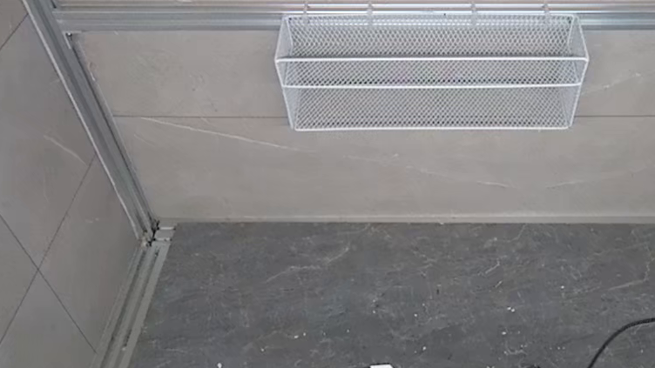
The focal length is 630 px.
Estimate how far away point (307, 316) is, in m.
1.095
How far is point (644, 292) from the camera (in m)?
1.125
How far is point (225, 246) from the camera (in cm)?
119.5
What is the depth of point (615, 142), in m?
1.135
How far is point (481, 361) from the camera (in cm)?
103.4
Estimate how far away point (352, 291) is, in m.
1.127
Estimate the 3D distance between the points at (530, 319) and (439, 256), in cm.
20.9
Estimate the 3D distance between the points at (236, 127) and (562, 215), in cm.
63.6
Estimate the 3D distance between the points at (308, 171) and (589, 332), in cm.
57.7
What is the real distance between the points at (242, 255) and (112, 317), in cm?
25.7
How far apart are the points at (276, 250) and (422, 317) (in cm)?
31.6
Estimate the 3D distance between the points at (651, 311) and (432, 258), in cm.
39.8
